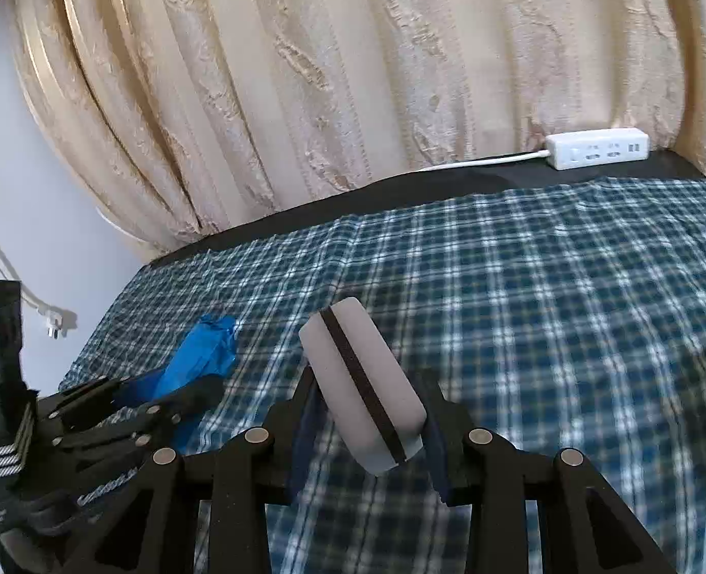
Give the depth of the blue packet @ 203,351 relative to the camera. Answer in mm. Format: JSON Answer: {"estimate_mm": 172}
Compute the depth of the surface at 582,67 in camera coordinates. Answer in mm. Format: JSON Answer: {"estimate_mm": 260}
Please identify which of the surface at 519,49 and the surface at 258,56 is nearest the camera. Format: JSON Answer: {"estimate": "surface at 519,49"}
Let me know whether the surface at 211,335 is farther from the camera than 81 millimetres. Format: JSON Answer: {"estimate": true}
How much distance lies between the surface at 519,49 and the blue packet @ 203,351, point to point in mm? Format: JSON Answer: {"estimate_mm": 472}
Estimate the true distance between the surface at 530,56 and the surface at 452,476. Answer in mm. Format: JSON Answer: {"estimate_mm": 458}
What is the depth value of the surface at 530,56 in mm? Format: JSON Answer: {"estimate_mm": 280}
Give me the depth of the surface at 452,476. Answer in mm. Format: JSON Answer: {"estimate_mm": 63}
